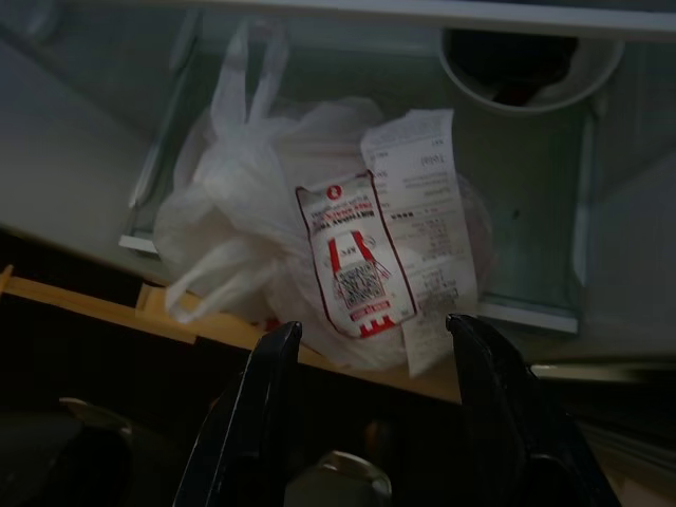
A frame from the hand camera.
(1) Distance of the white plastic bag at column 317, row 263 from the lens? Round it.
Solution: about 26 cm
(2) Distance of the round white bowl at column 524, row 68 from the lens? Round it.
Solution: about 38 cm
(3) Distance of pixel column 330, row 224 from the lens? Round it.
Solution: about 26 cm
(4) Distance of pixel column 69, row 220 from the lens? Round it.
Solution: about 39 cm
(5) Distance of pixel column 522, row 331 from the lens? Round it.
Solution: about 38 cm
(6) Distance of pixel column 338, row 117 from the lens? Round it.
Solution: about 30 cm
